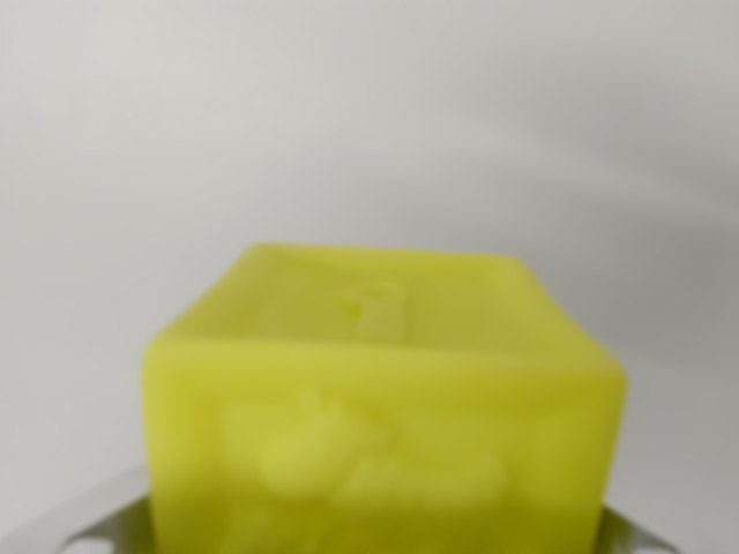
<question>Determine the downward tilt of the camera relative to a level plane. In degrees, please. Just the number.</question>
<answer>74</answer>
